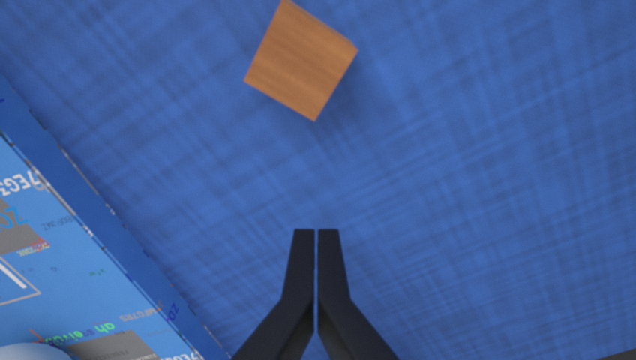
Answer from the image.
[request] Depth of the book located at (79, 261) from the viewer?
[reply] 0.130 m
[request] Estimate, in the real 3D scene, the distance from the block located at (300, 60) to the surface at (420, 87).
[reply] 0.049 m
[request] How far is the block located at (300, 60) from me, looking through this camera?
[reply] 0.086 m
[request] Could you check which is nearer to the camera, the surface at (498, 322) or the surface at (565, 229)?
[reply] The surface at (565, 229)
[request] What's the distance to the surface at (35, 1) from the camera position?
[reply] 0.098 m
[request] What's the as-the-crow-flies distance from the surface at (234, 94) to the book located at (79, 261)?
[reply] 0.094 m
